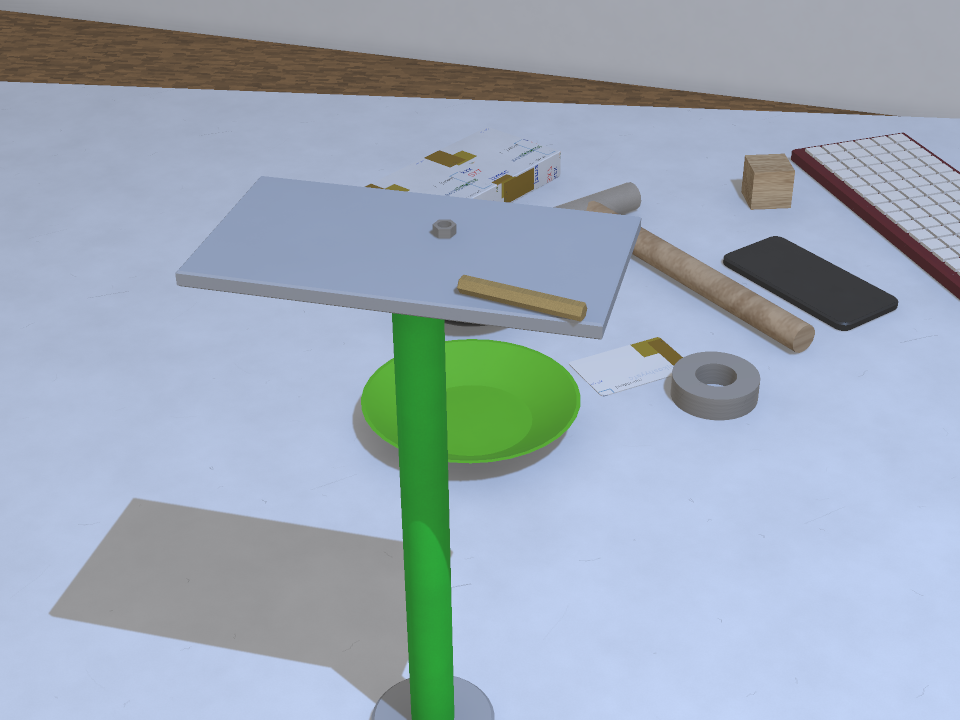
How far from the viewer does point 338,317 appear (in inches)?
47.95

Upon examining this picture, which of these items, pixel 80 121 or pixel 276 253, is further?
pixel 80 121

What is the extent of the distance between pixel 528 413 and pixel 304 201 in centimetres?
42.6

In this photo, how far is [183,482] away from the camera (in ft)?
3.374

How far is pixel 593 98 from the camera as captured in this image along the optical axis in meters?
3.622

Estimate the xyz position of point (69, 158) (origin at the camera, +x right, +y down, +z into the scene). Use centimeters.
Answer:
(-42.3, -20.8, 148.9)

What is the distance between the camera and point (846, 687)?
0.856 metres

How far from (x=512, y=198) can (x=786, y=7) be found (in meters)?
2.295

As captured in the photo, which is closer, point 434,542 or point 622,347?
point 434,542

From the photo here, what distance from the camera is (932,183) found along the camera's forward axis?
1.386 metres

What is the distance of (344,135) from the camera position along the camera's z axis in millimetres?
1532

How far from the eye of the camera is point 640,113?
5.166 feet

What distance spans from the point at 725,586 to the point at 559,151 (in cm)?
61.4

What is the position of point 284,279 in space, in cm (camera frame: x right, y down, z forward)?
(-8.6, -3.5, 63.5)

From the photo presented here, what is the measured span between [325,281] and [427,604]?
0.215m

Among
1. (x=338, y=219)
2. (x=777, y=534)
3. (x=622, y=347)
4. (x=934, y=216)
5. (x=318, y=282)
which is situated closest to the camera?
(x=318, y=282)

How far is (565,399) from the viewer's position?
3.540ft
